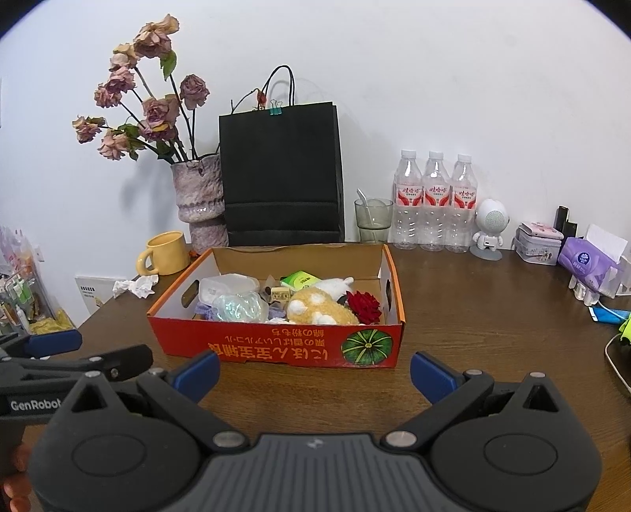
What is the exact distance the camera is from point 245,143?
542 mm

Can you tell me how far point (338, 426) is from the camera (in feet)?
0.91

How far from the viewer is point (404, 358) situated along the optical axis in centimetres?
35.4

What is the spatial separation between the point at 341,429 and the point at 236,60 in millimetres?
756

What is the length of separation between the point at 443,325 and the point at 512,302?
16.4 centimetres

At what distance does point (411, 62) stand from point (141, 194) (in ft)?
2.72

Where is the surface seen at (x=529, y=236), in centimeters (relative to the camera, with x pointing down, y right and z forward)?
(-10.6, 48.9, 53.7)

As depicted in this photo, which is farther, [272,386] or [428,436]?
[272,386]

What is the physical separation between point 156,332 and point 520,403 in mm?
404

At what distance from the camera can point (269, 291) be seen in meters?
0.50

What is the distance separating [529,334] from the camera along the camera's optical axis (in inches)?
14.16

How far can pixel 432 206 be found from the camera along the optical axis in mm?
580

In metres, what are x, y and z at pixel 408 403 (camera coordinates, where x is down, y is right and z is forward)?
(0.133, 0.101, 0.293)

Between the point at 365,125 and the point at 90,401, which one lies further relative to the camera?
the point at 365,125

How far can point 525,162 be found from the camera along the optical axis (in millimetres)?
516

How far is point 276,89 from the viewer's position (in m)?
0.56

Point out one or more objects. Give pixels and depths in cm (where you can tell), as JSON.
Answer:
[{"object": "red-orange cardboard box", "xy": [252, 342], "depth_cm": 33.9}, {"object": "red rose", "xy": [364, 305], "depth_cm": 38.5}, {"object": "shiny clear bag", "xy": [238, 307]}, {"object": "crumpled white tissue", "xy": [136, 284], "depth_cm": 54.5}, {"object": "yellow plush toy", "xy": [315, 308], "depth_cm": 37.4}, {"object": "green packet", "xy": [300, 280]}]
